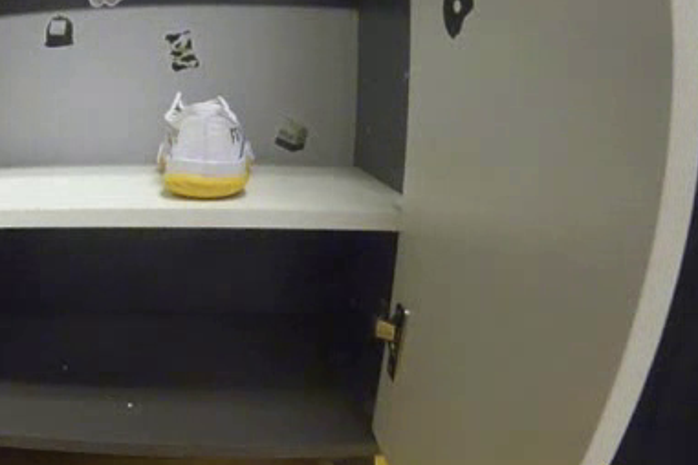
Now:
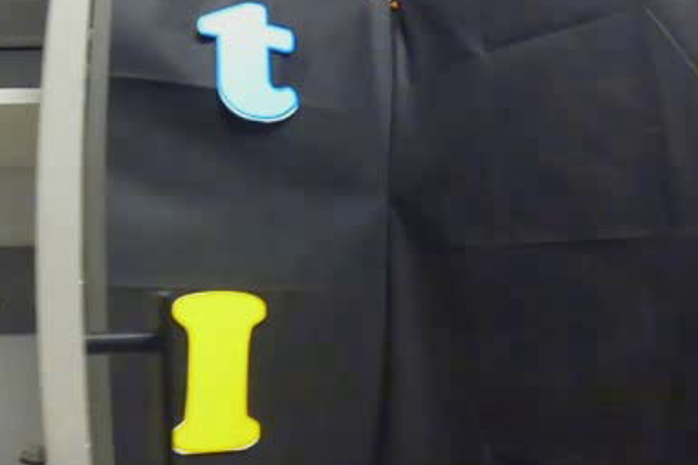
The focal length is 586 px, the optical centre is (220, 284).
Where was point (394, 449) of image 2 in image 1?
hidden
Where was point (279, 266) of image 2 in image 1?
hidden
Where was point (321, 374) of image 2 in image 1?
hidden
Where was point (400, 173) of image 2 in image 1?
out of view
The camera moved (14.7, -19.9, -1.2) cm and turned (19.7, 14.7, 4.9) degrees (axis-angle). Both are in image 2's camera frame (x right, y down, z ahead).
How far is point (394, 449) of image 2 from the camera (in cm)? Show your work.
Same point in image 1: hidden, so can't triangulate
Depth ≈ 108.3 cm
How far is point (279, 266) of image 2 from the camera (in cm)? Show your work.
Same point in image 1: hidden, so can't triangulate
Depth ≈ 105.3 cm
